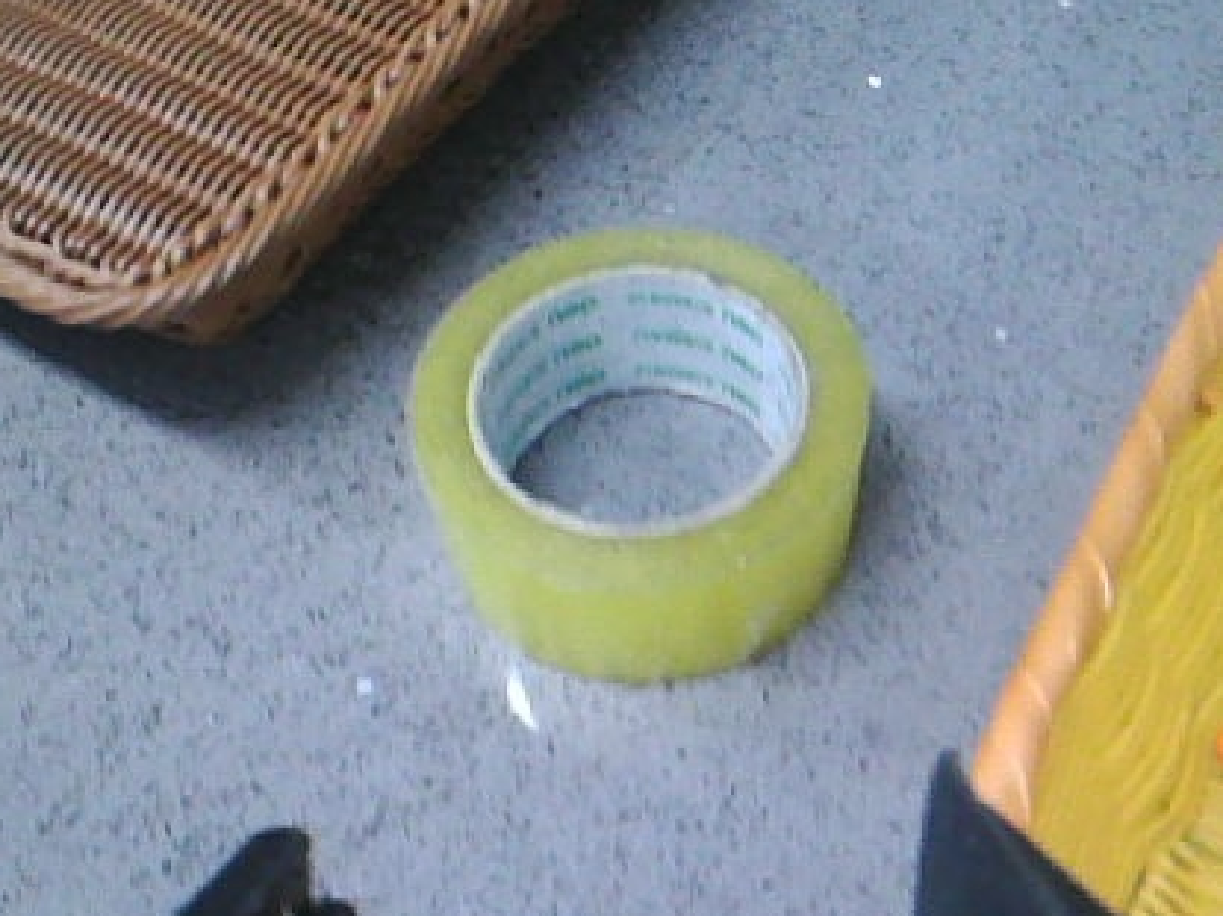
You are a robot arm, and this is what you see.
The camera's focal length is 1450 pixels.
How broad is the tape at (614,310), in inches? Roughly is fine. about 4 inches
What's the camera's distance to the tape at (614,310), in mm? about 379 millimetres
